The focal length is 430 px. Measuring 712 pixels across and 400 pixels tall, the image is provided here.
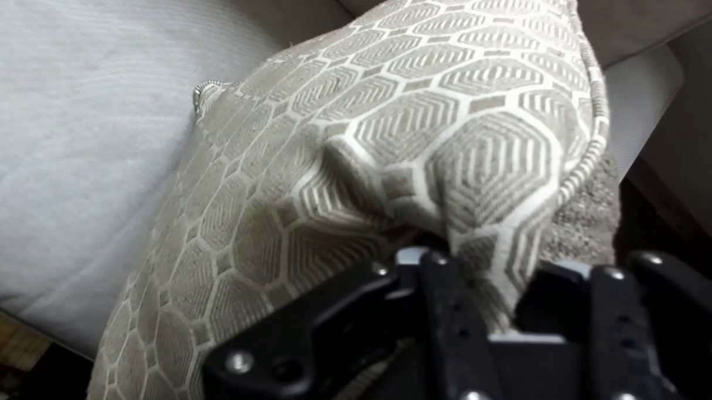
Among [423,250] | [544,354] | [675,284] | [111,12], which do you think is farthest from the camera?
[111,12]

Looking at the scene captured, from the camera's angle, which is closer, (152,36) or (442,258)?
(442,258)

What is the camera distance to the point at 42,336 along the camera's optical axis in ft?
1.798

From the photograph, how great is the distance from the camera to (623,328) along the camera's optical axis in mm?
89

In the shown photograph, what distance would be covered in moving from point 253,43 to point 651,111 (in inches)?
29.97

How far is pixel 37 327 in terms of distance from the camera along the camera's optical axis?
537 mm

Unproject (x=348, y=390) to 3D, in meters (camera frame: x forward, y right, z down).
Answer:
(0.111, -0.002, 0.049)

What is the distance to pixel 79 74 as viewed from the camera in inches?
21.04

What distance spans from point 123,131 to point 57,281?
8.06 inches

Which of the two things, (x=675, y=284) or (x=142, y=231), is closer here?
(x=675, y=284)

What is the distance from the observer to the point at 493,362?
3.04 inches

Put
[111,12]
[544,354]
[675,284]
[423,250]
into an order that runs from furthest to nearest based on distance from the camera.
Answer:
[111,12]
[423,250]
[675,284]
[544,354]

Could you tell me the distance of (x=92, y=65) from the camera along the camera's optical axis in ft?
1.768

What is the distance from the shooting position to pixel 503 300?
108 millimetres

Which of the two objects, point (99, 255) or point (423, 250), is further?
point (99, 255)

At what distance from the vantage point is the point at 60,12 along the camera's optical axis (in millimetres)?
523

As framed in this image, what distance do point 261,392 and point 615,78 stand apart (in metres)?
0.907

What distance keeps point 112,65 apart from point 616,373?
0.623 m

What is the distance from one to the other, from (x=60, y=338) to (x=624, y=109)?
984 millimetres

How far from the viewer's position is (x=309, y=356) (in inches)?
3.51

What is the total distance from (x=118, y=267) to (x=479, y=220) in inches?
22.46

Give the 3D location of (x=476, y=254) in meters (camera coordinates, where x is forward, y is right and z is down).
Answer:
(0.119, 0.033, 0.015)

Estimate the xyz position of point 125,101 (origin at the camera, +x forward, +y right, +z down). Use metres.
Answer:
(0.555, -0.296, -0.126)
